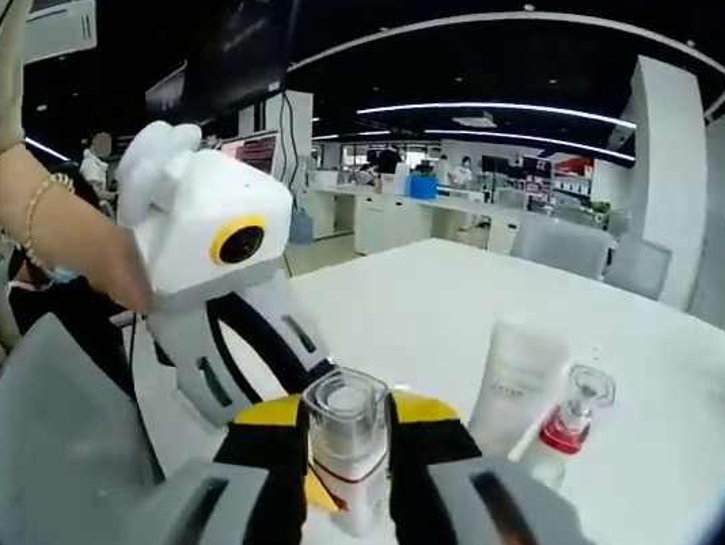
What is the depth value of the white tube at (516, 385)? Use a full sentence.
The camera is separated from the white tube at (516, 385) by 16.0 cm.
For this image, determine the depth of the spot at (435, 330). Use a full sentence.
The distance from the camera to the spot at (435, 330) is 50.7 cm.
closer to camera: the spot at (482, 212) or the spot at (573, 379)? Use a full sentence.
Looking at the spot at (482, 212) and the spot at (573, 379), the camera sits closer to the spot at (573, 379).
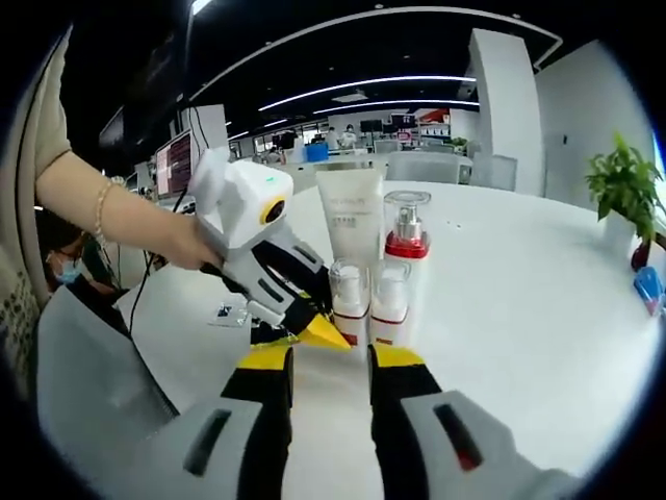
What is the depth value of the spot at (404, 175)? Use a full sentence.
The camera is separated from the spot at (404, 175) by 117.2 cm.
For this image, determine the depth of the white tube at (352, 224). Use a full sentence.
The distance from the camera to the white tube at (352, 224) is 19.5 cm.
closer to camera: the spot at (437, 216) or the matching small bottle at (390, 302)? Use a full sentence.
Looking at the spot at (437, 216) and the matching small bottle at (390, 302), the camera sits closer to the matching small bottle at (390, 302).
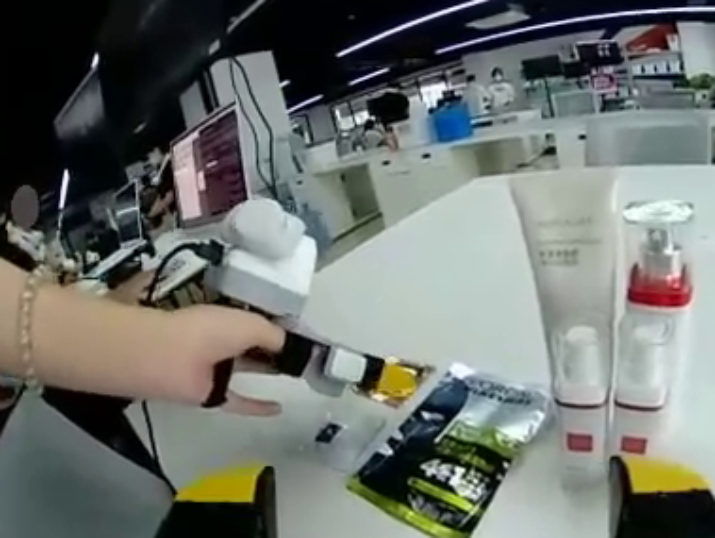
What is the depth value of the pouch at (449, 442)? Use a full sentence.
The camera is separated from the pouch at (449, 442) by 27.6 cm.
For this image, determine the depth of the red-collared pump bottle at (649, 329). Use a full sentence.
The distance from the camera to the red-collared pump bottle at (649, 329) is 14.5 cm.
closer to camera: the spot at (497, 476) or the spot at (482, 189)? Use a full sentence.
Looking at the spot at (497, 476) and the spot at (482, 189), the camera sits closer to the spot at (497, 476).
